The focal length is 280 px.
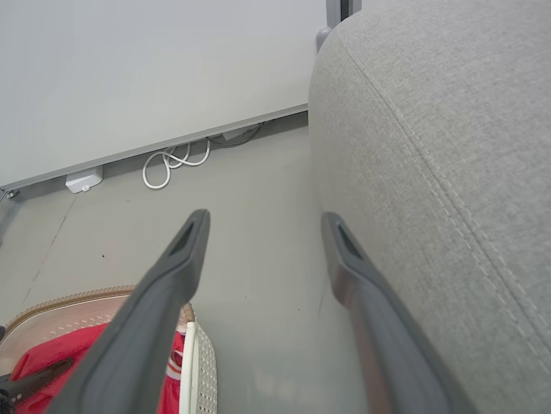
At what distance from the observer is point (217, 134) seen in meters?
0.797

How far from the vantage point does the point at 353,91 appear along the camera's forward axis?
0.829ft

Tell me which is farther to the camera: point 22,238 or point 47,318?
point 22,238

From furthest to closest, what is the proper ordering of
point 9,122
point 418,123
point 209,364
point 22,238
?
point 22,238 > point 9,122 > point 209,364 > point 418,123

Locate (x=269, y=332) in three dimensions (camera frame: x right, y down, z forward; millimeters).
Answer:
(-11, 199, 444)

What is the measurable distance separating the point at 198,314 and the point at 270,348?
139 mm

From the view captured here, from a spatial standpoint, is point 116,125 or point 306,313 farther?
point 116,125

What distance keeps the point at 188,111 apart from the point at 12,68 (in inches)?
14.14

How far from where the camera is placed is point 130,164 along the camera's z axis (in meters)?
0.813

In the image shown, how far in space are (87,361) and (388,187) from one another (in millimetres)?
179

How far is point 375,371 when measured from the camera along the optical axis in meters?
0.062

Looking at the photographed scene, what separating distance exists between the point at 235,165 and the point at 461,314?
2.122 feet

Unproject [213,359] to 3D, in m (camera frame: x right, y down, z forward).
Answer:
(-0.084, 0.204, 0.372)

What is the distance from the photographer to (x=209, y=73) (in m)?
0.615

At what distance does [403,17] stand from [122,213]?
2.249ft

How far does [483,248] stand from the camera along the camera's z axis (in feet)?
0.418

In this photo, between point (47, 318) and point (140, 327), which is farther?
point (47, 318)

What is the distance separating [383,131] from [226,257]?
41.5 cm

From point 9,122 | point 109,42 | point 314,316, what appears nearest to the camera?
point 314,316

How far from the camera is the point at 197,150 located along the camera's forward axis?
2.595ft

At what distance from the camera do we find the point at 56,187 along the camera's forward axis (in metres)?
0.812

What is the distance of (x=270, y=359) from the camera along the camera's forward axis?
41.8 cm

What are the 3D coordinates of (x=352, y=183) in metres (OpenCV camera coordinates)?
(0.064, -0.019, 0.236)
